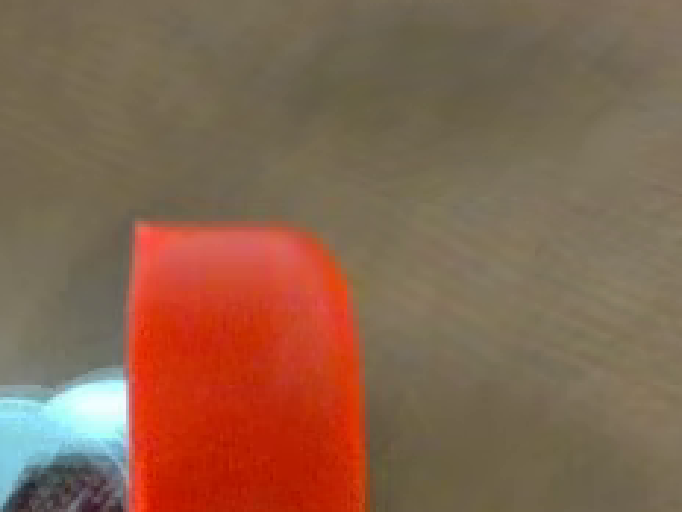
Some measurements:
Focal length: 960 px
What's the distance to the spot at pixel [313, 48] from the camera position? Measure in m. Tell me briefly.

The depth is 0.360 m.

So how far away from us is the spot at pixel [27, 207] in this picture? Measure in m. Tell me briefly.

Maybe 0.399 m.

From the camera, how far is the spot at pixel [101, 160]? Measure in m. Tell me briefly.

Estimated at 0.389 m.

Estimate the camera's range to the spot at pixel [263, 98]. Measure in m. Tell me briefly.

Around 0.363 m.

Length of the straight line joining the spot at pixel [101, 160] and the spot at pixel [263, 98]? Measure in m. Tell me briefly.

~0.076 m

